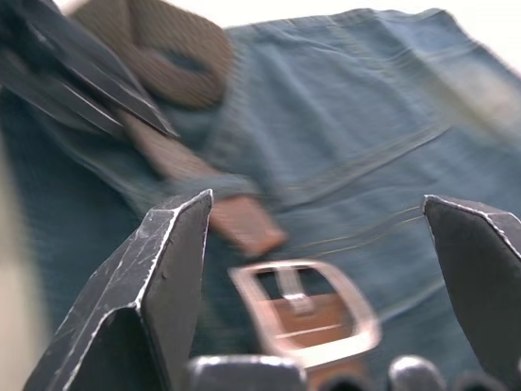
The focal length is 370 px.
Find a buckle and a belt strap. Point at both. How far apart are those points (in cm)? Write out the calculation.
Buckle: at (365, 336), depth ≈ 12.9 cm
Belt strap: at (132, 22), depth ≈ 17.7 cm
Gap across the image ≈ 16.5 cm
Depth gap = 17.7 - 12.9 = 4.8 cm
Straight-line distance = √(gap across the image² + depth gap²) = √(16.5² + 4.8²) = 17.2 cm
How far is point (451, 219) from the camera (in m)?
0.092
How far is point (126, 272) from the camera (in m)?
0.064
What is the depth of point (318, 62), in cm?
28.9
